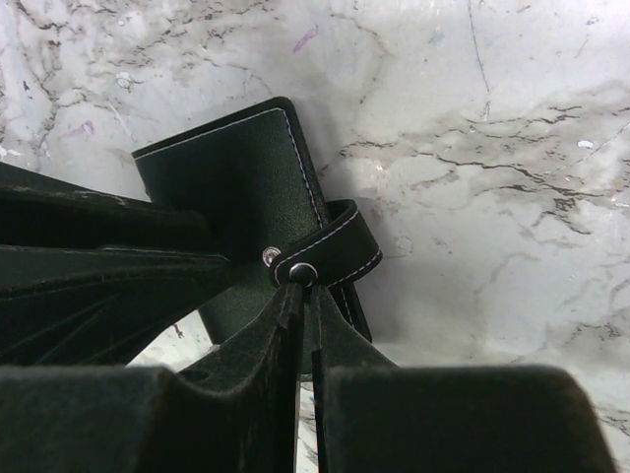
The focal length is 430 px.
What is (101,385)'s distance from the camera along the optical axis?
0.033 metres

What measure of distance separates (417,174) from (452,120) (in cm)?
2.0

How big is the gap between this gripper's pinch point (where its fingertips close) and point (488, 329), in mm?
67

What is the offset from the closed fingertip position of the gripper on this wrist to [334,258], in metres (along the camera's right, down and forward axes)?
(0.009, -0.013, -0.008)

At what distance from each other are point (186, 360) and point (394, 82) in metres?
0.175

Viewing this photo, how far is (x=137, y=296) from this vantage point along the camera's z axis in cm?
12.6

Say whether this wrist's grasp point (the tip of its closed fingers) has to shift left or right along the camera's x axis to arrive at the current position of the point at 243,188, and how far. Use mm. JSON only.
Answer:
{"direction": "left", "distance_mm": 22}

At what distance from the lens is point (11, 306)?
102 millimetres

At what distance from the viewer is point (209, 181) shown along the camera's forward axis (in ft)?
0.516

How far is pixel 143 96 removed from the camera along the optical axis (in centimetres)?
17.4

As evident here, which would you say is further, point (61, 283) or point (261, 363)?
point (61, 283)

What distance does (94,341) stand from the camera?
0.126 metres

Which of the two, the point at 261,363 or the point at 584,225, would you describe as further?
the point at 584,225

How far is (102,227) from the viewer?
0.138m

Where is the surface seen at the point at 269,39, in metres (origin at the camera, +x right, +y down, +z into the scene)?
(-0.015, -0.066, 0.144)

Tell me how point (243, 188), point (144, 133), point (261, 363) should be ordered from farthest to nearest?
point (144, 133) → point (243, 188) → point (261, 363)

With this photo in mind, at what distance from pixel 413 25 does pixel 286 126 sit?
0.160ft

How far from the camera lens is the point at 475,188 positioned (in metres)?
0.135

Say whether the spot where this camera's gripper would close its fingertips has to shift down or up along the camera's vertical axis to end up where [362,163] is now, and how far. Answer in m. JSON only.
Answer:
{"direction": "up", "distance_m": 0.045}

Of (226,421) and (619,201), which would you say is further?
(619,201)

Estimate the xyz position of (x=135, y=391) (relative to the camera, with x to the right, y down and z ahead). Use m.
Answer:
(-0.014, 0.012, 0.033)

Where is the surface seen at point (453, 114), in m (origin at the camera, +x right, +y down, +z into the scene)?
(0.042, -0.037, 0.130)

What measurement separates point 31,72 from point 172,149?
9.4cm

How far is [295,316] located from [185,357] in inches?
5.04

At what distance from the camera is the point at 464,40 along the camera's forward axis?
12.1 centimetres

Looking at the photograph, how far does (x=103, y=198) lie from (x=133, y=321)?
0.132 feet

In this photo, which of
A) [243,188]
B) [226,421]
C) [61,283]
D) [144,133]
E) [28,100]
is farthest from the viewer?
[28,100]
